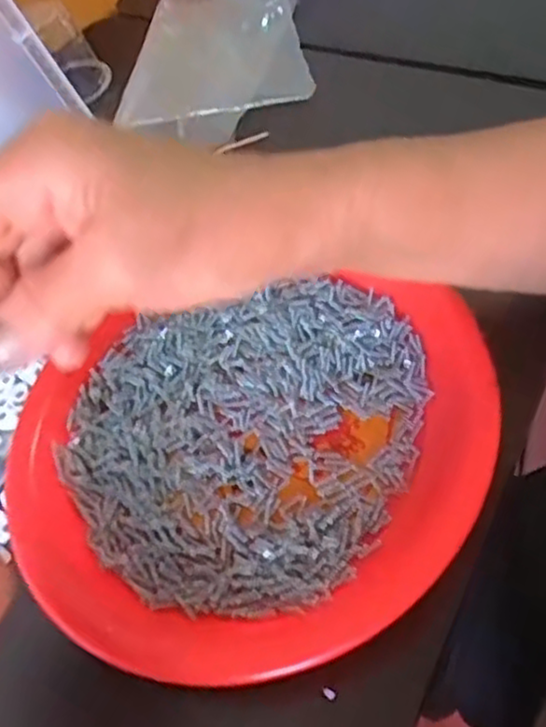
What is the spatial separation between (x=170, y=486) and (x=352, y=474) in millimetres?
87

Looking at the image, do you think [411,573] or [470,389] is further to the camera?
[470,389]

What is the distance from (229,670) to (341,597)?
0.050 m

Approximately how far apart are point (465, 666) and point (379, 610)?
0.947 ft

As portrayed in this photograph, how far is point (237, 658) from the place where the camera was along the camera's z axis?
0.284 meters

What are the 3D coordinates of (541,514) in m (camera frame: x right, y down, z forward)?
(0.205, 0.115, 0.522)

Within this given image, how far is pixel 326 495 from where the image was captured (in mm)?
326

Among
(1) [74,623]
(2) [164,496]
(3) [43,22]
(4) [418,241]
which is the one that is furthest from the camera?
(3) [43,22]

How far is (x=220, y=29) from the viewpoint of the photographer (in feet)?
1.791

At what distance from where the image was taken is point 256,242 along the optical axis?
21.9 cm

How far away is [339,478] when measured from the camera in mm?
328

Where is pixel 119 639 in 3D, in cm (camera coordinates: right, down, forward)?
(-6.0, 10.9, 30.3)

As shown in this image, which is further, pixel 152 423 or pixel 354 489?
pixel 152 423

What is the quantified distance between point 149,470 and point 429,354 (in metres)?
0.149

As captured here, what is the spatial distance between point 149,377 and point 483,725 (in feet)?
1.172

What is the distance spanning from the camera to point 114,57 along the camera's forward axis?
0.582 metres

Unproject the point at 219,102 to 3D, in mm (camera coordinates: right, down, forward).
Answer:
(-40, -195, 501)

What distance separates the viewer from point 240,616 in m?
0.303

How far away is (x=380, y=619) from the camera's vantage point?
27.8 cm

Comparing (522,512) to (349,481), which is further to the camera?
(522,512)

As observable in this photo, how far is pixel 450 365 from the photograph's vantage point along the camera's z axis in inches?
13.14

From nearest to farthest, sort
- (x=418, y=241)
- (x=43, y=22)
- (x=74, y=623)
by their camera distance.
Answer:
(x=418, y=241)
(x=74, y=623)
(x=43, y=22)
